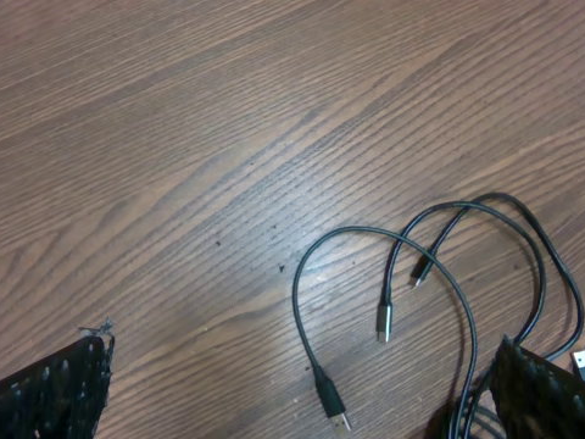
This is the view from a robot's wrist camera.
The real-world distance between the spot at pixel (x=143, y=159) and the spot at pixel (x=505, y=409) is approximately 313 millimeters.
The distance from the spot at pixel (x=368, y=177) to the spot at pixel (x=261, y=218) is 98 millimeters.
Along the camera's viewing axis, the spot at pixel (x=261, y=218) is 328 millimeters out.
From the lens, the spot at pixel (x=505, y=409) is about 88 millimeters away.
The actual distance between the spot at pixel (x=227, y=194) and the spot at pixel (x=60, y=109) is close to 159 millimeters.
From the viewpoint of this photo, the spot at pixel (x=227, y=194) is 330 millimeters away.
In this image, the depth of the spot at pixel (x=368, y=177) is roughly 340 millimeters.
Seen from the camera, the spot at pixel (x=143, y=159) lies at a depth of 333 millimeters.
